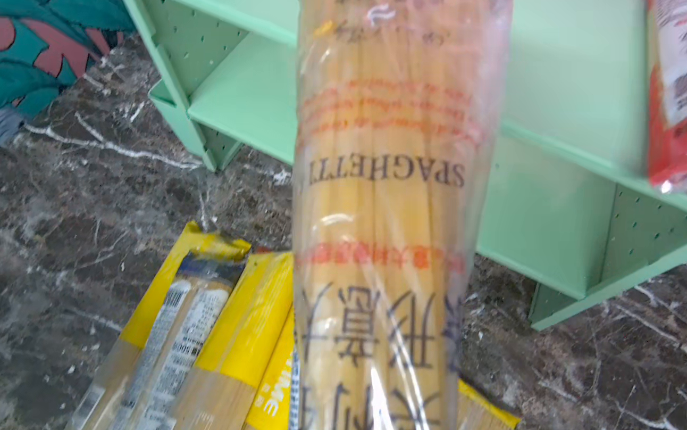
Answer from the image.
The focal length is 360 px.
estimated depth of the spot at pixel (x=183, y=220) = 52.2 cm
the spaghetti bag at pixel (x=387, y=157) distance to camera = 7.9 cm
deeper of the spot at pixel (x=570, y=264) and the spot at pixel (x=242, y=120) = The spot at pixel (x=242, y=120)
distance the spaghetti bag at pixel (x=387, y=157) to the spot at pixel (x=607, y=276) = 36.3 cm
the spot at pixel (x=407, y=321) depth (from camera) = 6.5 cm
